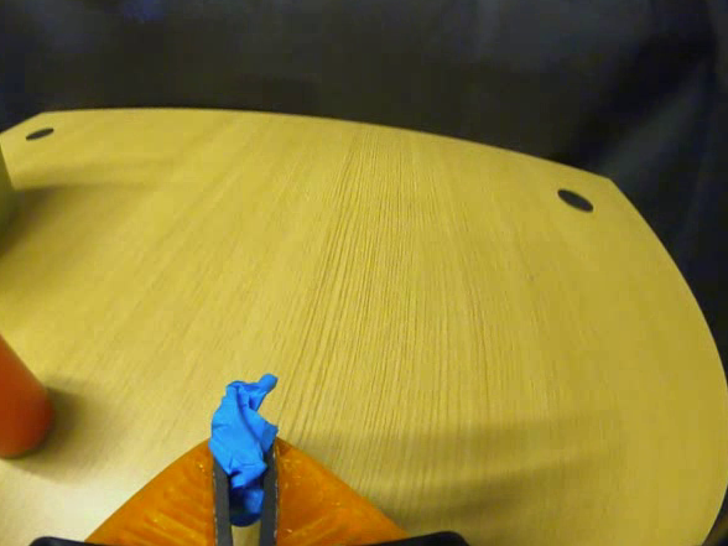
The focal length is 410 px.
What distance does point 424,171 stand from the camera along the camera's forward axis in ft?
1.51

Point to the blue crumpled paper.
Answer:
[243,435]

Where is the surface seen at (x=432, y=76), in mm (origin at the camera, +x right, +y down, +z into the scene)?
(124, -322, 515)

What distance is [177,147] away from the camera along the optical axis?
1.401 ft

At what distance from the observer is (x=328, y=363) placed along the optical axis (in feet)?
0.75

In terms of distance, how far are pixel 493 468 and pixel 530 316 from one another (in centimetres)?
14.2

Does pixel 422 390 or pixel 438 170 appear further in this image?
pixel 438 170

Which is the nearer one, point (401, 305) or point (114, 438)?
point (114, 438)

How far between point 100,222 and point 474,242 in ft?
1.13

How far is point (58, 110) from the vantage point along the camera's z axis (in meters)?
0.53

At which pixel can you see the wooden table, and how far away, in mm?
(391, 311), 271 mm

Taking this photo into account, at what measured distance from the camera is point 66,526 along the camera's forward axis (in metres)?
0.11

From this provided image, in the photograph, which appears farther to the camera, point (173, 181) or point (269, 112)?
point (269, 112)

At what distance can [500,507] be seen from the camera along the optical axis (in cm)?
17.3

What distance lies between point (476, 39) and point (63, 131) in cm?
66.0

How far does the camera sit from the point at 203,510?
0.08 metres

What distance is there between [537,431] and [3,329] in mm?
366

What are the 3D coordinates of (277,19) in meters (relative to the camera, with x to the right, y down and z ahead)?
(-0.091, -0.420, 0.455)

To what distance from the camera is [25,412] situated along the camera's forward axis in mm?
126
